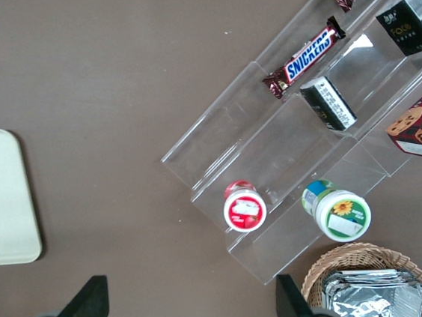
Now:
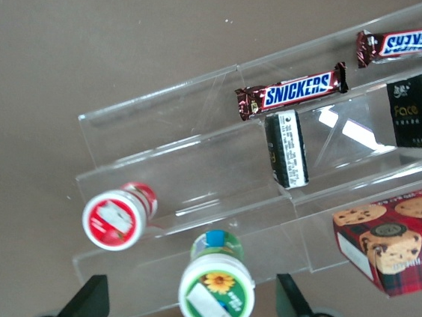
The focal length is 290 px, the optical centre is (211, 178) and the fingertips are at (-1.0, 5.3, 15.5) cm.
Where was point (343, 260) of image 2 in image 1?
[409, 156]
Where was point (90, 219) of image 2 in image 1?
[231, 218]
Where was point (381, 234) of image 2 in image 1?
out of view
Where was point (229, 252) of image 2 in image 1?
[334, 189]
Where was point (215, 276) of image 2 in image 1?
[339, 205]
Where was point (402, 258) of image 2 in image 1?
out of view
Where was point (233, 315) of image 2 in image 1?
[361, 223]
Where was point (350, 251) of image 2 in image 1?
[412, 148]
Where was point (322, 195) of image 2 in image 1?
[374, 122]
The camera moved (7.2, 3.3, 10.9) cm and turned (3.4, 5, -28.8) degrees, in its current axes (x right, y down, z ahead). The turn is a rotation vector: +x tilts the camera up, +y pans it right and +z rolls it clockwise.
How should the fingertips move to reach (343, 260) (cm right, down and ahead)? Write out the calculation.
Same point in image 1: (409, 156)
Lens distortion: small, but there's too little parallax to triangulate reliably
Depth ≈ 29.4 cm
Right of the camera ≈ 13.6 cm
Down from the camera ≈ 8.4 cm
Offset = (right, down, depth) - fingertips = (13.6, 8.4, 29.4) - (-1.0, 5.3, 15.5) = (14.6, 3.1, 13.9) cm
Is that point where the fingertips would close? no
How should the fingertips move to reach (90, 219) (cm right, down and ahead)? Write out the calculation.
Same point in image 1: (231, 218)
Lens distortion: small
With the camera's turn undone = (231, 218) rotated by (-3.4, -5, 28.8) degrees = (181, 234)
Parallax in x = 181 - 90 = 91 px
Pixels from centre = 181 - 211 = -30 px
Depth = (focal length * move right - pixels from centre * move ahead) / parallax = (290 * 7.2 - (-30) * 10.9) / 91 = (2088 - (-327)) / 91 = 2415 / 91 = 26.5 cm
Right of the camera ≈ -11.2 cm
Down from the camera ≈ 3.9 cm
Offset = (right, down, depth) - fingertips = (-11.2, 3.9, 26.5) - (-1.0, 5.3, 15.5) = (-10.2, -1.4, 11.0) cm
Is that point where the fingertips would close? no
